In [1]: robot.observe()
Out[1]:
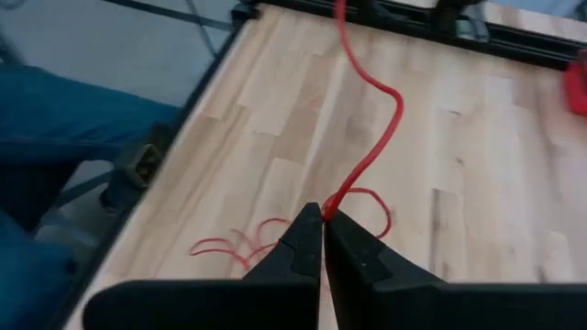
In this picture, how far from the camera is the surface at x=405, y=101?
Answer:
It's about 0.489m away.
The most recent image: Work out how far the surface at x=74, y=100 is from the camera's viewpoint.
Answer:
It's roughly 0.597m from the lens.
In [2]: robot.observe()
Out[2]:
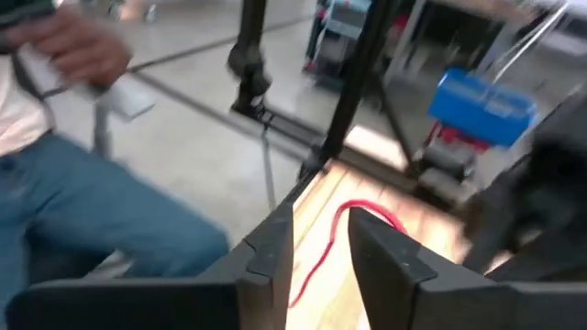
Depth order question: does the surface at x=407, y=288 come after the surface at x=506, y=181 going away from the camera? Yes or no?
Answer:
No.
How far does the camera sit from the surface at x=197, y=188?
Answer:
Approximately 1.527m.
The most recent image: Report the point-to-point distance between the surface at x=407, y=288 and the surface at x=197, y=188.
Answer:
1.560m or so.
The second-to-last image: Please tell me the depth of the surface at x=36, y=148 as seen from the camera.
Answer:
It's about 0.604m away.
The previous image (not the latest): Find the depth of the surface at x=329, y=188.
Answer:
0.399m or so.
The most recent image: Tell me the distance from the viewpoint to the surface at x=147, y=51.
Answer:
Estimated at 2.534m.
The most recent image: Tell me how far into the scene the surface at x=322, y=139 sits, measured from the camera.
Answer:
About 0.696m.
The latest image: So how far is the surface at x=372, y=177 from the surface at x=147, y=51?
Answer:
2.573m or so.
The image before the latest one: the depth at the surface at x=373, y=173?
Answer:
Roughly 0.415m.
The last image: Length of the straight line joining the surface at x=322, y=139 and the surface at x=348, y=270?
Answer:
That's roughly 0.318m.
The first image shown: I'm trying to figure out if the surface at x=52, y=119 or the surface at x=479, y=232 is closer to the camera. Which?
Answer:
The closer one is the surface at x=479, y=232.
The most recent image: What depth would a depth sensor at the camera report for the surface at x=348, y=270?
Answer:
Looks like 0.479m.
